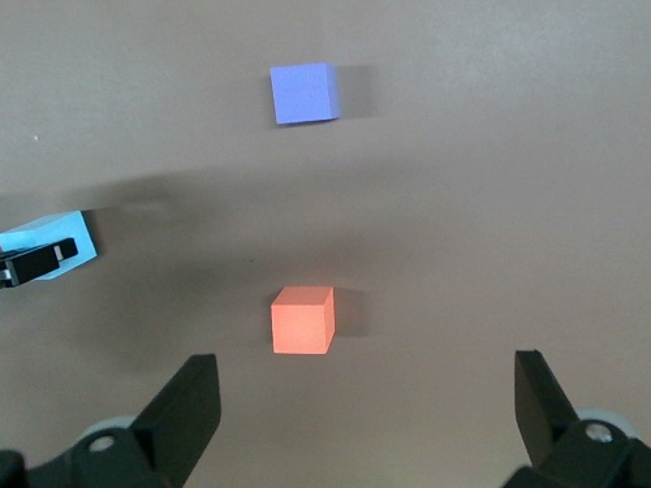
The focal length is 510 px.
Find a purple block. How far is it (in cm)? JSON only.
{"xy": [304, 94], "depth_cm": 53.1}
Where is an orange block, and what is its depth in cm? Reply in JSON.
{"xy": [304, 319], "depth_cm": 57.5}
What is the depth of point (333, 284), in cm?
63.0
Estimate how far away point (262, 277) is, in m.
0.63
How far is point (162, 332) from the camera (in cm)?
65.3
